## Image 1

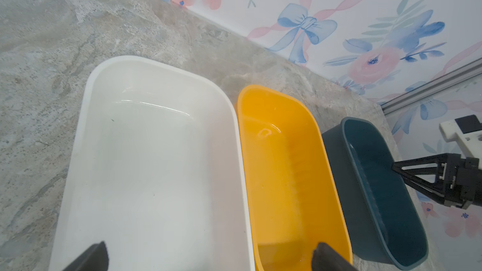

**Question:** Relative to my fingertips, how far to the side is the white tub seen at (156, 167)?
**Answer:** left: 2.4 in

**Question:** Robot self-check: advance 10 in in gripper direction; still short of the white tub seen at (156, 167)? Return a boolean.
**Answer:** false

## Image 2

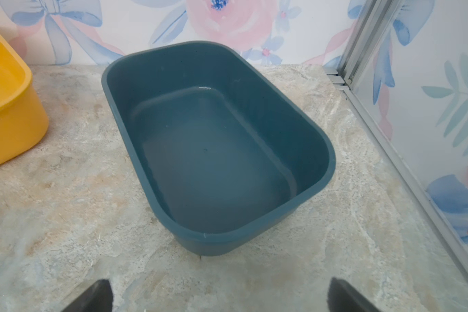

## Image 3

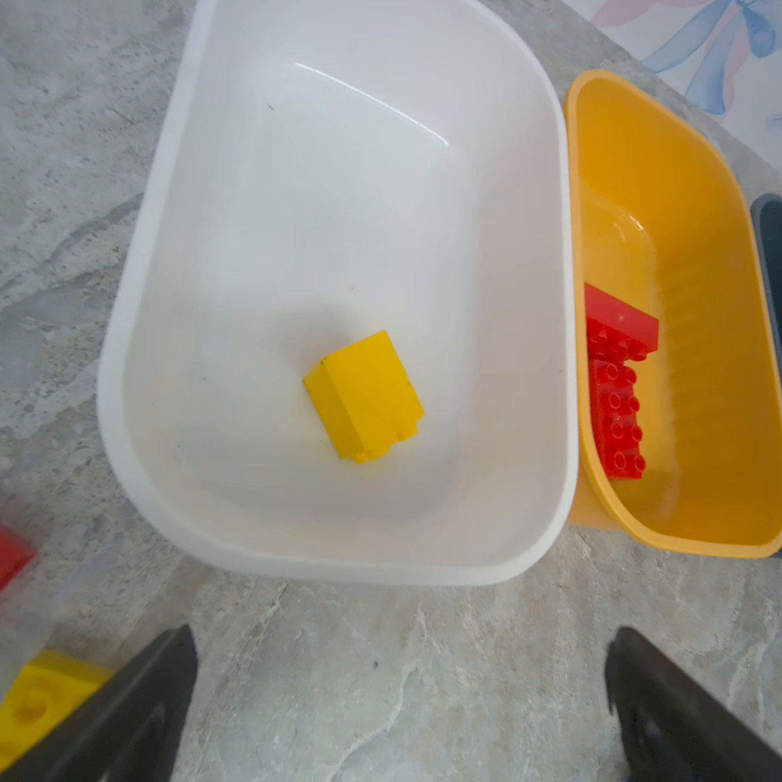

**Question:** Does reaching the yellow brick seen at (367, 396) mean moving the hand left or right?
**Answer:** left

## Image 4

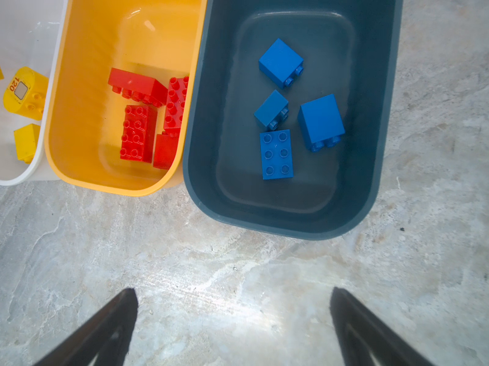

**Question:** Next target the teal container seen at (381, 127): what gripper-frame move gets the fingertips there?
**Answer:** right: 4.6 in / up: 2.1 in / forward: 3.8 in

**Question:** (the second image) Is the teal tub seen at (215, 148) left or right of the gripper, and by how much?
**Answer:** left: 0.2 in

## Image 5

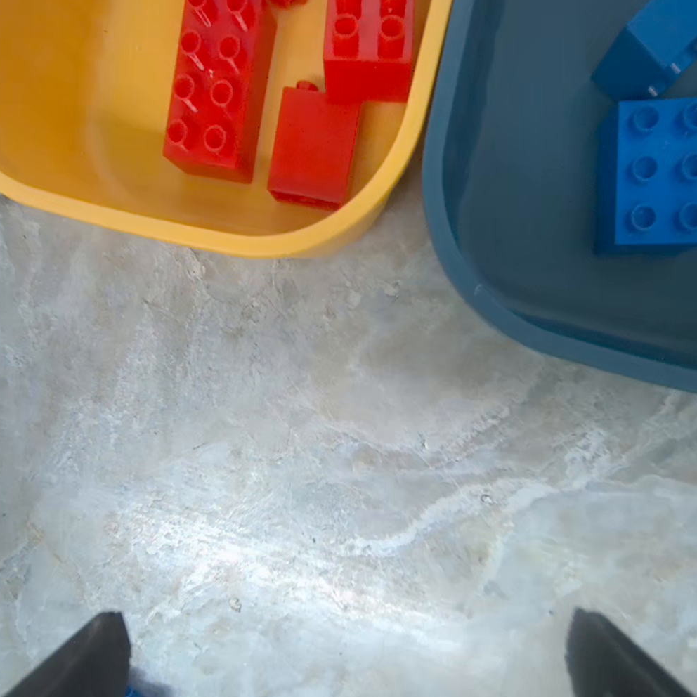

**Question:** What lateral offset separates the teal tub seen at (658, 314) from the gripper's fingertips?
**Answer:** right: 4.8 in

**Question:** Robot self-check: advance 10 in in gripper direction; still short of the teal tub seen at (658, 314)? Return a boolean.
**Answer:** false

